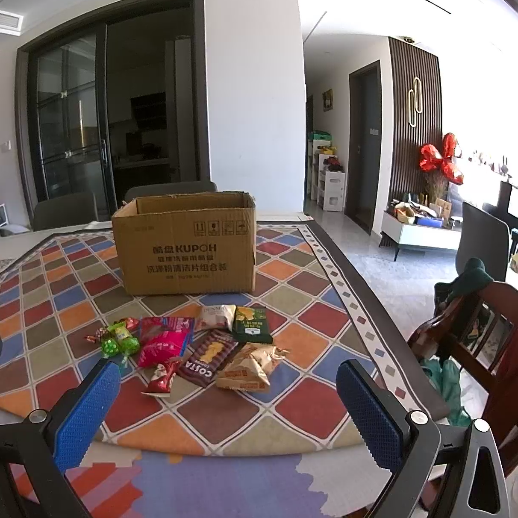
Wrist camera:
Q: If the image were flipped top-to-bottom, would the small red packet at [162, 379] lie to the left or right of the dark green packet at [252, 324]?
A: left
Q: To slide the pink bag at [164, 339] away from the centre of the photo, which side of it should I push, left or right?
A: right
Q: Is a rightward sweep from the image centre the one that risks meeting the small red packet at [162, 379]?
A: no
